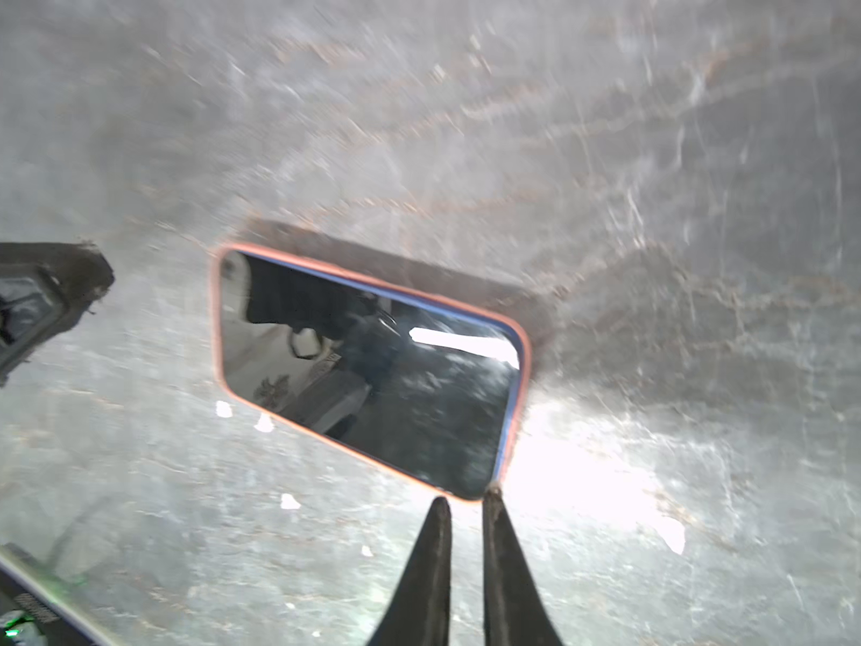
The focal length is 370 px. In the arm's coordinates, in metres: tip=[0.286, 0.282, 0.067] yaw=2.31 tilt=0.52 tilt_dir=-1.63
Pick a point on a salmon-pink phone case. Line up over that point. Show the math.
Salmon-pink phone case: pixel (316, 267)
Spot straight below the gripper: (504, 442)
Error right in the image ~ -0.079 m
Error up in the image ~ 0.061 m
Image right, in the arm's axes = (cos(yaw), sin(yaw)) = (cos(2.31), sin(2.31)) = (-0.674, 0.739)
Image up, in the arm's axes = (-sin(yaw), cos(yaw)) = (-0.739, -0.674)
Move = error right * image right + error up * image up = -0.079 * (-0.674, 0.739) + 0.061 * (-0.739, -0.674) = (0.008, -0.099) m
Goal = tip + move = (0.286, 0.282) + (0.008, -0.099) = (0.294, 0.183) m
Length of the move = sqrt(0.008**2 + (-0.099)**2) = 0.099 m
Lined up to begin with (within 0.02 m)? 0.099 >= 0.02, so no
